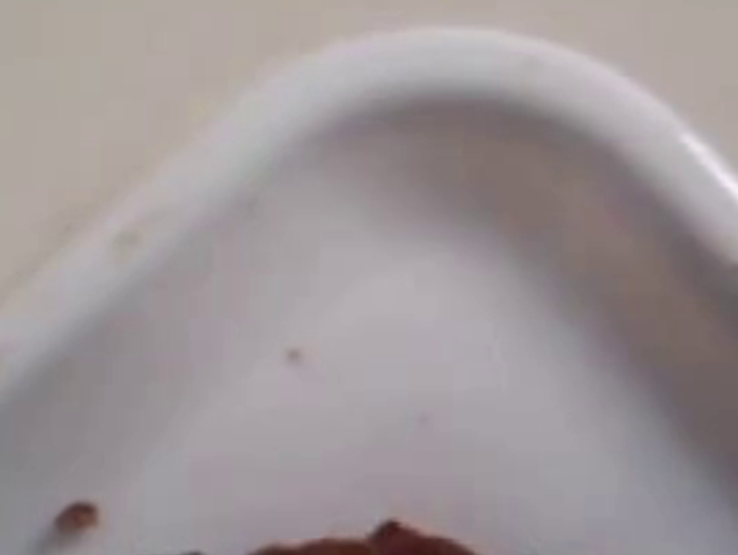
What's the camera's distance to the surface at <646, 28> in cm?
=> Approximately 13.6 cm.
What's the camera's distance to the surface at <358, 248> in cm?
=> Approximately 13.5 cm.
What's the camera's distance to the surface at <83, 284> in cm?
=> Approximately 13.2 cm.
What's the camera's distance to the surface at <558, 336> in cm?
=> Approximately 13.1 cm.
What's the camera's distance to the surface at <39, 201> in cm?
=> Approximately 14.3 cm.
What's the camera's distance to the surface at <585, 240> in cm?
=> Approximately 13.0 cm.
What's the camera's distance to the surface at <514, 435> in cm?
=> Approximately 13.1 cm.
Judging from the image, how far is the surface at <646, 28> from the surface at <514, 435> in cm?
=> Approximately 4.3 cm.
